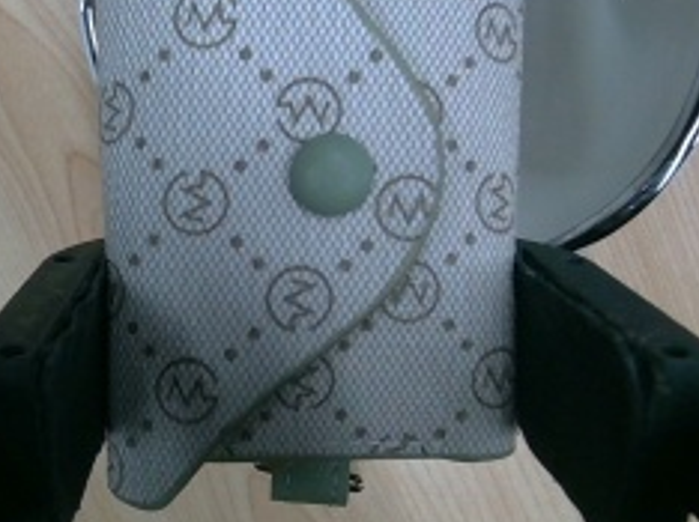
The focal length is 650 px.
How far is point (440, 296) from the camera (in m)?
0.083
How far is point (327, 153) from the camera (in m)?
0.081
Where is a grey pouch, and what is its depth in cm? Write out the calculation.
Location: (312, 183)
Opposite edges: (106, 195), (512, 195)
Size in pixels = 512 − 106 = 406 px
Actual size ≈ 5.4 cm
Depth = focal length × actual size ÷ size in pixels = 650 × 5.4 ÷ 406 = 8.6 cm
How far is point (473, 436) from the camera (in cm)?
8.3
